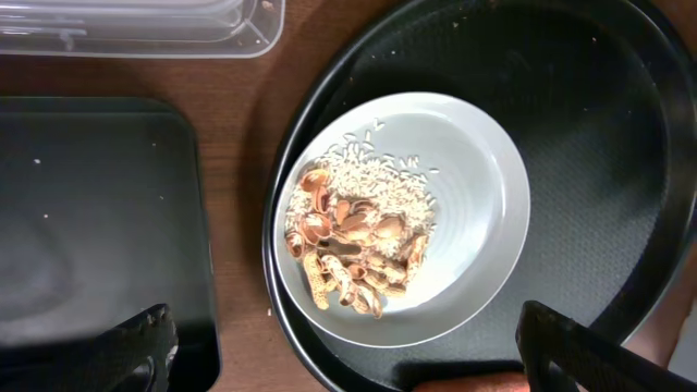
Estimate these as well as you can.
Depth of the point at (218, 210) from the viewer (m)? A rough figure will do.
Roughly 0.23 m

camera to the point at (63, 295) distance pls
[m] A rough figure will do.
Roughly 0.22 m

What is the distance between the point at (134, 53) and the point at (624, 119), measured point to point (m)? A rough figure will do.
Roughly 0.36 m

